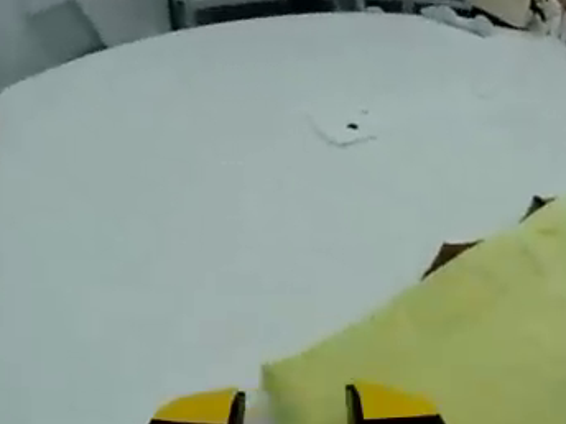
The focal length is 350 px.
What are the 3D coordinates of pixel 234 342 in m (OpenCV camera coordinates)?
(-0.023, 0.061, 0.154)

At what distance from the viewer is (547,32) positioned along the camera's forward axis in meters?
1.17

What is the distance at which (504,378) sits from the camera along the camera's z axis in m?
0.12

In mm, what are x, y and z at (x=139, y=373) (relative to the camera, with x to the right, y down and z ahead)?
(-68, 74, 139)

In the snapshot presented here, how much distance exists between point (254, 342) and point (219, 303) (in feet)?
0.10

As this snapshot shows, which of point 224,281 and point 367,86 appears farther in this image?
point 367,86

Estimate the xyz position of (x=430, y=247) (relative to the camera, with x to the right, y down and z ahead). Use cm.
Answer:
(8.9, 2.0, 19.6)

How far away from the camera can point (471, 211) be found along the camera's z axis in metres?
0.22

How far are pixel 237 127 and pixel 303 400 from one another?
245 mm

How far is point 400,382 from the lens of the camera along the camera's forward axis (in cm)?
12.9

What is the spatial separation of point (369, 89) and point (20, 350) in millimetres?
406

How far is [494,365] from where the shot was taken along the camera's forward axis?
130 mm

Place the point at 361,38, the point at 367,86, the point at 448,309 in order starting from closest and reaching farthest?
1. the point at 448,309
2. the point at 367,86
3. the point at 361,38

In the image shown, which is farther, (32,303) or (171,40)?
(171,40)

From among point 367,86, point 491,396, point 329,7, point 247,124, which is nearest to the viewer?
point 491,396

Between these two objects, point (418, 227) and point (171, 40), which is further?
point (171, 40)

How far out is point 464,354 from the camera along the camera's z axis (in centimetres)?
13.6

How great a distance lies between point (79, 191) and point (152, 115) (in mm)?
129

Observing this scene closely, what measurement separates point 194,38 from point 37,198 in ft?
1.63

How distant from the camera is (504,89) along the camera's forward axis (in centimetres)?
42.9

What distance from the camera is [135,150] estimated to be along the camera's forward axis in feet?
0.94

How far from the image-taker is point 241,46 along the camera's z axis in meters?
0.54

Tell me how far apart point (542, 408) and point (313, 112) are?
0.30 metres
